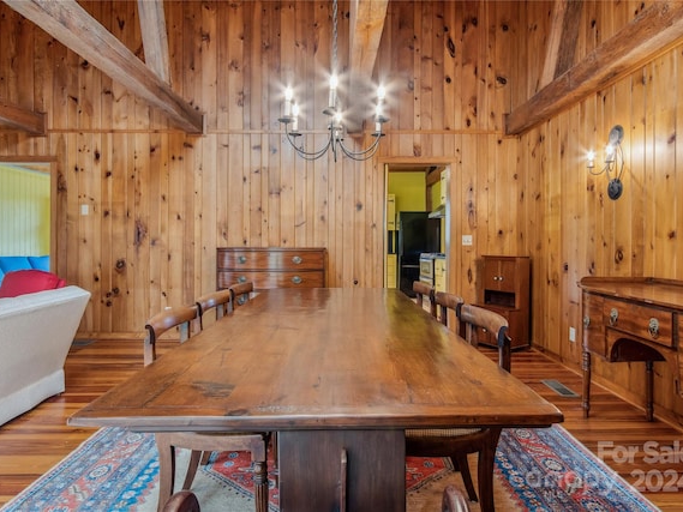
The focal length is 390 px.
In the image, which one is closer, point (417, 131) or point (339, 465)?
point (339, 465)

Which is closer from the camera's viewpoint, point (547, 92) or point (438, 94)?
point (547, 92)

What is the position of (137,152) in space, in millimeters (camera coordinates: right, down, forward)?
(-2282, -1153, 4330)

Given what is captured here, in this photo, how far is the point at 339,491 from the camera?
2.91ft

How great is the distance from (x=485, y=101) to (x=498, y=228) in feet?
4.66

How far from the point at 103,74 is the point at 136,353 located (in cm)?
308

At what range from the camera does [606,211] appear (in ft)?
9.92

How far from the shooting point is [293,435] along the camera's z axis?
2.92 feet

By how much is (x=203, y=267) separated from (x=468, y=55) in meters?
3.79

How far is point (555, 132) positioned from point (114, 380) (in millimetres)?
4423

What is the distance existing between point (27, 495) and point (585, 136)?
14.0ft

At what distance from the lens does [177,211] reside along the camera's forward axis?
436 cm

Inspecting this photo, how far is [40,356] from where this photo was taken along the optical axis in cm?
249

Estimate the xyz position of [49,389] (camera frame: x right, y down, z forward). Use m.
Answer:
(-2.01, 0.92, 2.66)

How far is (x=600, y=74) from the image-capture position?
2784mm

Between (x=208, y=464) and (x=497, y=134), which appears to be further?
(x=497, y=134)

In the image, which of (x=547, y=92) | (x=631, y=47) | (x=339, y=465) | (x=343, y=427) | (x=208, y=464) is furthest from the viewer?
(x=547, y=92)

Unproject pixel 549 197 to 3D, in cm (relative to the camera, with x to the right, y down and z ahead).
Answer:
(202, -57, 382)

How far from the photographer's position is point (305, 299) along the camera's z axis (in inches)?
87.9

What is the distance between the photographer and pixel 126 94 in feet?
14.2

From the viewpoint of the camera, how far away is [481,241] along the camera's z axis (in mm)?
4389

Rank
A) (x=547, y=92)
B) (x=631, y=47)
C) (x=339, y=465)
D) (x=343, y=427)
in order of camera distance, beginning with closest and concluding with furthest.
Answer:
(x=343, y=427), (x=339, y=465), (x=631, y=47), (x=547, y=92)

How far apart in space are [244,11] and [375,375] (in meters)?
4.64
